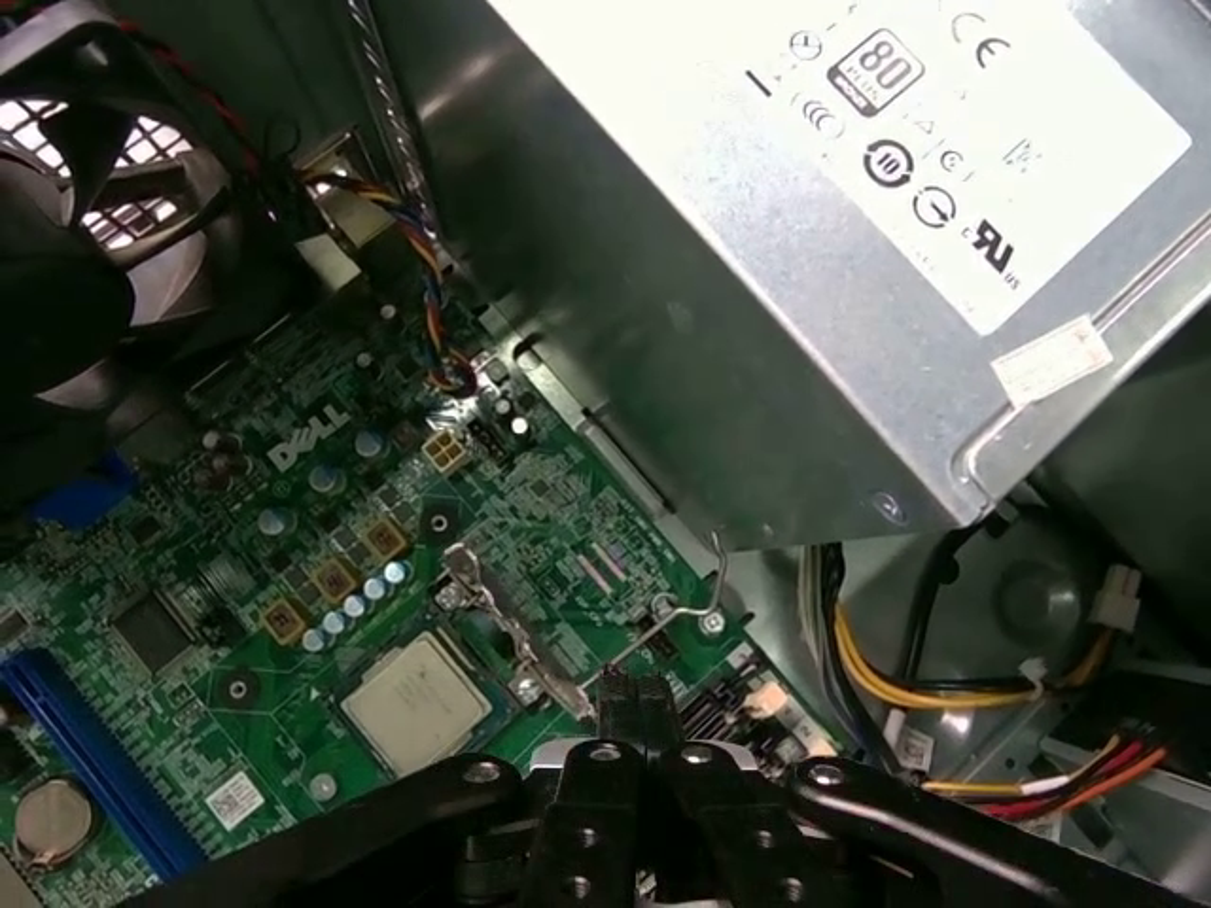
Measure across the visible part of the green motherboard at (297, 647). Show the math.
Actual size ≈ 15.9 cm
Opposite edges: (151, 781), (554, 412)
Size in pixels = √((554 − 151)² + (781 − 412)²) = 546 px
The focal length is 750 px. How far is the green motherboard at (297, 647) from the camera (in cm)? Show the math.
Depth = focal length × actual size ÷ size in pixels = 750 × 15.9 ÷ 546 = 21.8 cm
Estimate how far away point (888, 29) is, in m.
0.100
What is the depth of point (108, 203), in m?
0.157
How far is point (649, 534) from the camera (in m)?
0.233
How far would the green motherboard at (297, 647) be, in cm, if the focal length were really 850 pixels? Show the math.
Depth = focal length × actual size ÷ size in pixels = 850 × 15.9 ÷ 546 = 24.8 cm
